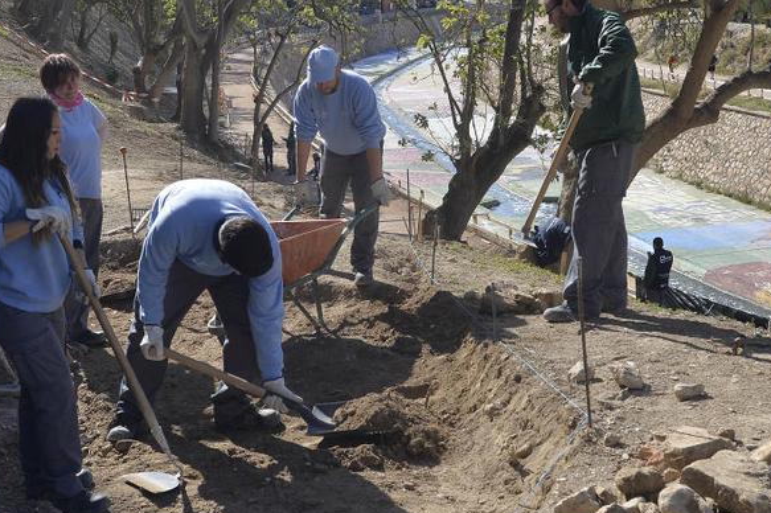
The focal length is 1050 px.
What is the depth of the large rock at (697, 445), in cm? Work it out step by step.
Opposite edges: (663, 466), (729, 438)
Physical size ≈ 28.4 cm
Size in the image = sqrt((729 - 663)^2 + (466 - 438)^2) = 72 px
Depth = focal length * physical size / size in the image = 1050 * 28.4 / 72 = 414.2 cm
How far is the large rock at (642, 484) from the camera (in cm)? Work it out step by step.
Opposite edges: (614, 482), (665, 481)
Physical size ≈ 19.3 cm
Size in the image = sqrt((665 - 614)^2 + (482 - 481)^2) = 51 px
Depth = focal length * physical size / size in the image = 1050 * 19.3 / 51 = 397.4 cm
